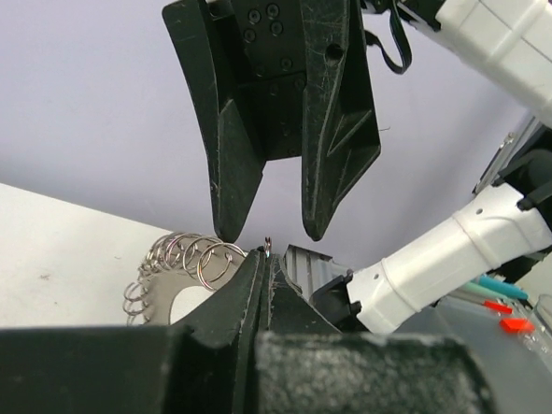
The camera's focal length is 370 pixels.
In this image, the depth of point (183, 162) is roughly 661mm.
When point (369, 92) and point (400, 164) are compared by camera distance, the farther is point (400, 164).
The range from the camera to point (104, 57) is 586mm.
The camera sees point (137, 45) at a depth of 577mm.
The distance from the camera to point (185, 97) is 611mm.
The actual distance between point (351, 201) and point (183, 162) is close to 314mm.
